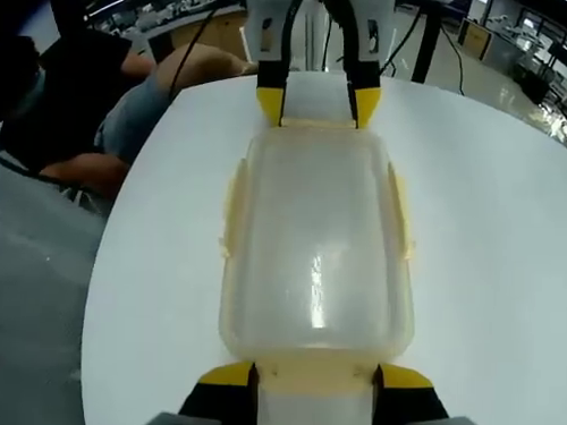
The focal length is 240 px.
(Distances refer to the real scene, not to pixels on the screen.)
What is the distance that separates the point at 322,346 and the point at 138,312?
0.434ft

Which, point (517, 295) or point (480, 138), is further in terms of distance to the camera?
point (480, 138)

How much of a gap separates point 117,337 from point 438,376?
0.227 metres

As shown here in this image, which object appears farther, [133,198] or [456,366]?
[133,198]

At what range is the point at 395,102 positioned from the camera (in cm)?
23.8

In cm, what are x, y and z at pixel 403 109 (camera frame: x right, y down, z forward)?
(13.0, -12.4, 23.0)

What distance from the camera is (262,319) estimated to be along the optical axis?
0.117m

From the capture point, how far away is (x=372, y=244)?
0.133 metres

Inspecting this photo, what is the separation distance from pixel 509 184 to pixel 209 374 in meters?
0.302

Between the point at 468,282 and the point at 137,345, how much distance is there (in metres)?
0.241

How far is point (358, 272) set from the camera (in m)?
0.125

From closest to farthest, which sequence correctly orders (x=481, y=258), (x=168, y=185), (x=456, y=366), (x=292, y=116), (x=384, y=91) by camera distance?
(x=456, y=366)
(x=481, y=258)
(x=168, y=185)
(x=292, y=116)
(x=384, y=91)

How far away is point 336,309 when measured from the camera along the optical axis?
0.378 ft

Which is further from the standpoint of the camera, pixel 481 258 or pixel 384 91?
pixel 384 91

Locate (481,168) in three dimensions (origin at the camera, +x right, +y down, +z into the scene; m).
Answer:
(0.196, -0.055, 0.179)

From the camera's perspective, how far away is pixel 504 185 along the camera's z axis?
167mm

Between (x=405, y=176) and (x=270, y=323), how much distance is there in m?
0.153

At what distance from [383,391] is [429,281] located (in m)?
0.090

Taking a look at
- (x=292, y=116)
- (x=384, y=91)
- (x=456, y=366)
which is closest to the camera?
(x=456, y=366)

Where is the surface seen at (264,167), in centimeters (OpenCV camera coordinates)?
(-1.4, -3.3, 17.1)

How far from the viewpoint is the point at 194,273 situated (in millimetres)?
151

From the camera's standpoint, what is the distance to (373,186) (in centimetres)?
15.5

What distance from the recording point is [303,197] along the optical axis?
154mm
